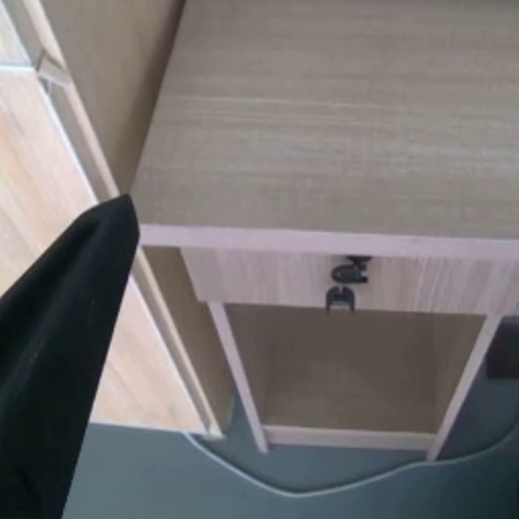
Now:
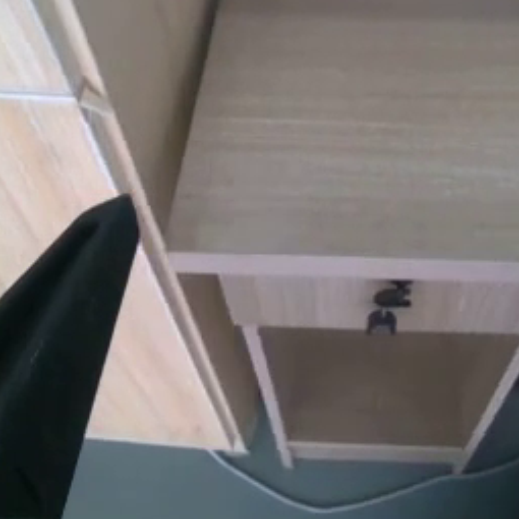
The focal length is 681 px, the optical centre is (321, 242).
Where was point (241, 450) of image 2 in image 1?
[216, 434]
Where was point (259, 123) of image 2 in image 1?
[224, 101]
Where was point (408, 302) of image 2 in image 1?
[365, 278]
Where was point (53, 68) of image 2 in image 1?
[11, 37]
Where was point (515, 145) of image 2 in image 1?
[475, 126]
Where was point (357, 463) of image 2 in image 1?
[332, 449]
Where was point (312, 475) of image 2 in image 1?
[287, 459]
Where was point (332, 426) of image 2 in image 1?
[307, 411]
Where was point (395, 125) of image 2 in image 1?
[358, 105]
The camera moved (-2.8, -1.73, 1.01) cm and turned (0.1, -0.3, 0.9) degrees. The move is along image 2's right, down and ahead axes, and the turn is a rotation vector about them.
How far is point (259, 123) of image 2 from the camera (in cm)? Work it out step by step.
Match in image 1: (224, 101)
Lens distortion: small
With the camera's turn undone = (224, 101) rotated by (-0.1, 0.3, -0.9) degrees = (225, 104)
Shift in x = 225 - 259 = -34 px
Pixels from centre = 225 - 321 = -96 px
Depth = (focal length * move right - pixels from centre * move ahead) / shift = (681 * (-2.8) - (-96) * 1.01) / (-34) = (-1906.8 - (-96.96)) / (-34) = -1809.84 / (-34) = 53.2 cm
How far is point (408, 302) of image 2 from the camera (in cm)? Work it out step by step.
Match in image 1: (365, 278)
Lens distortion: small
With the camera's turn undone = (365, 278) rotated by (-0.1, 0.3, -0.9) degrees = (369, 278)
Shift in x = 369 - 408 = -39 px
Pixels from centre = 369 - 321 = 48 px
Depth = (focal length * move right - pixels from centre * move ahead) / shift = (681 * (-2.8) - 48 * 1.01) / (-39) = (-1906.8 - 48.48) / (-39) = -1955.28 / (-39) = 50.1 cm
